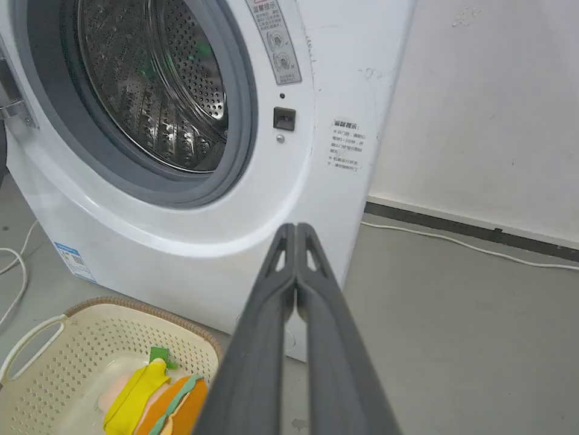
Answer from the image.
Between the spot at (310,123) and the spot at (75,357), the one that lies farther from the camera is the spot at (75,357).
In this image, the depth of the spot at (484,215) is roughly 81.6 cm.
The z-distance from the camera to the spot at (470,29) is 60.2 cm.
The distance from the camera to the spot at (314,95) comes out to 25.8 cm.
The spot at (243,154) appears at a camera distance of 34.2 cm.
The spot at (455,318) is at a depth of 67.4 cm.
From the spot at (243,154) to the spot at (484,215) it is 76.4 cm.
